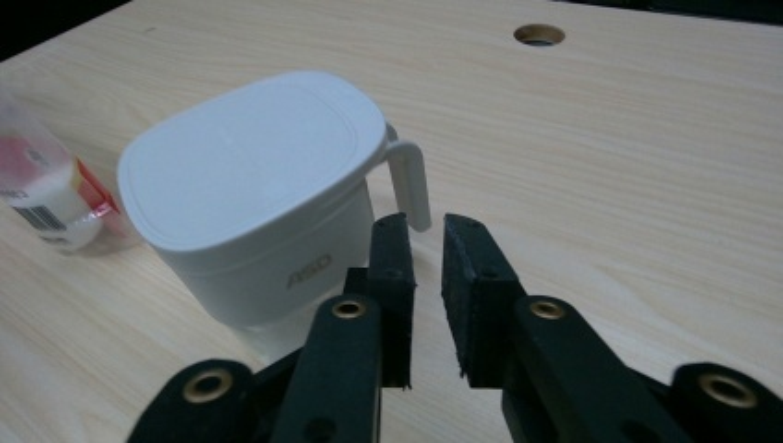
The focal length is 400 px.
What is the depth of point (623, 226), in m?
0.240
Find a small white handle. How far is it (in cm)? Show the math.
Location: (410, 183)
Edges: (393, 189), (426, 181)
Size in pixels = sqrt((426 - 393)^2 + (189 - 181)^2) = 34 px
True size ≈ 1.6 cm
Depth = focal length * true size / size in pixels = 400 * 1.6 / 34 = 18.8 cm
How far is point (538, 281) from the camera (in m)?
0.221
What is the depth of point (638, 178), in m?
0.264
